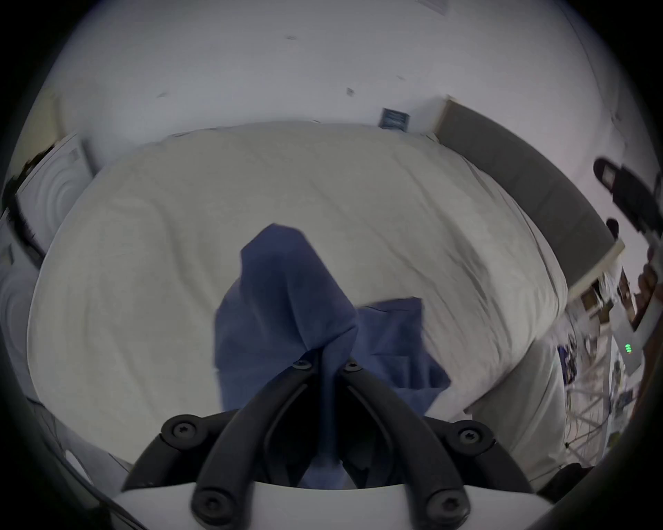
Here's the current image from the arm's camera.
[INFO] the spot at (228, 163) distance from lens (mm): 454
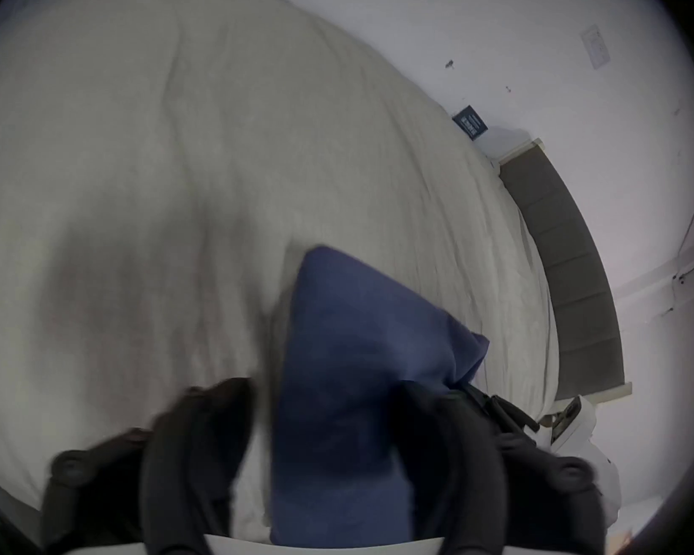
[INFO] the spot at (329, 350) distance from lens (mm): 136
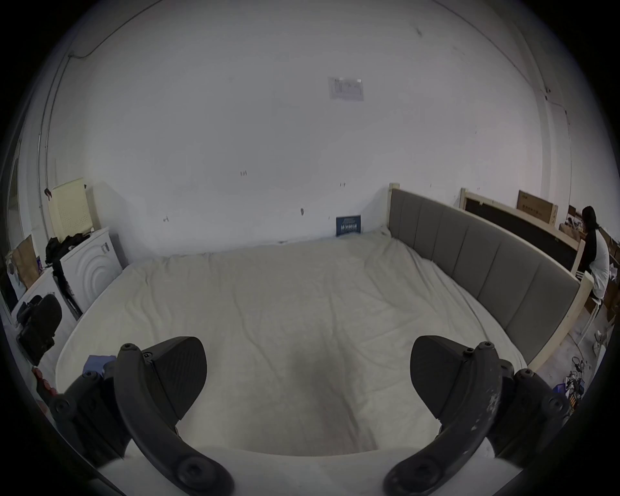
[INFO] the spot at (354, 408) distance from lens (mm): 299
